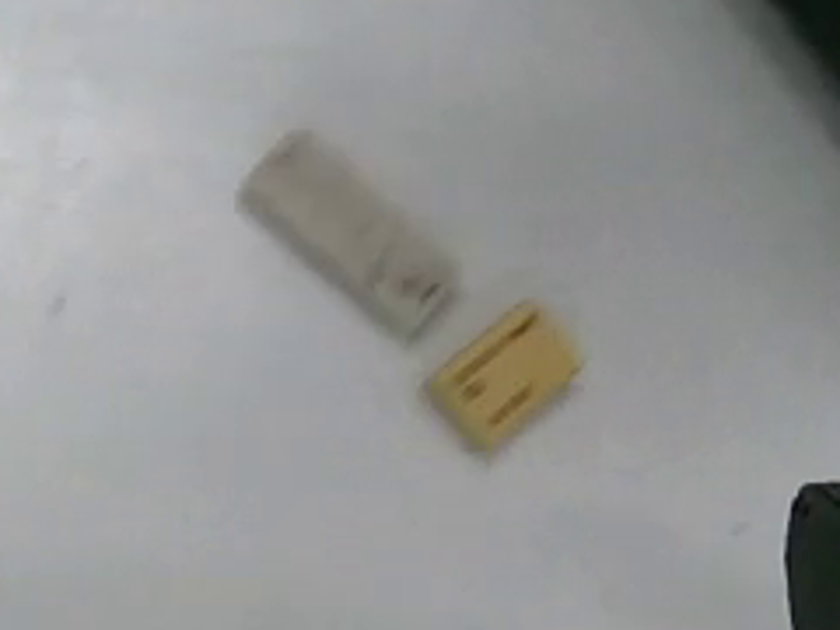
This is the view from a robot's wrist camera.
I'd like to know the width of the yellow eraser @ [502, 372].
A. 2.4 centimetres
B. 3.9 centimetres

A

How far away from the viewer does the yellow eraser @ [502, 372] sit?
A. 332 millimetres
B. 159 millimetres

A

